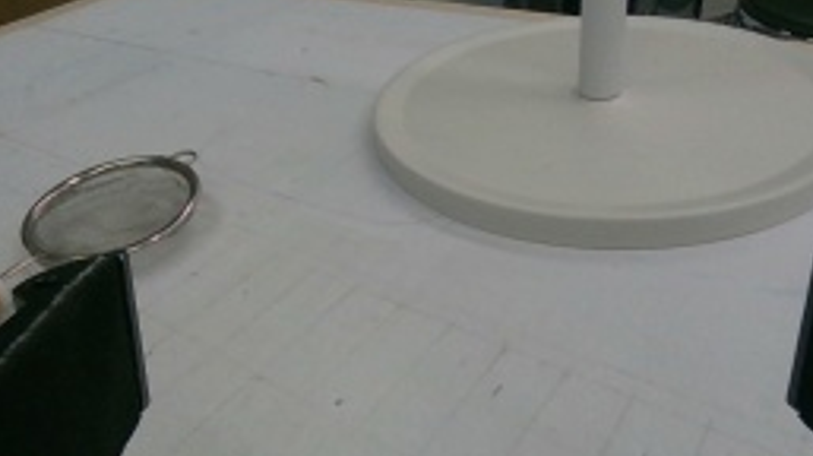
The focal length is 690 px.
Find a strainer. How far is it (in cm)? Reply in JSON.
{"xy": [109, 207], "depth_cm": 30.1}
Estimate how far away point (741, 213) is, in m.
0.226
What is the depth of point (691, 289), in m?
0.211
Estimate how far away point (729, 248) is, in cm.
22.5
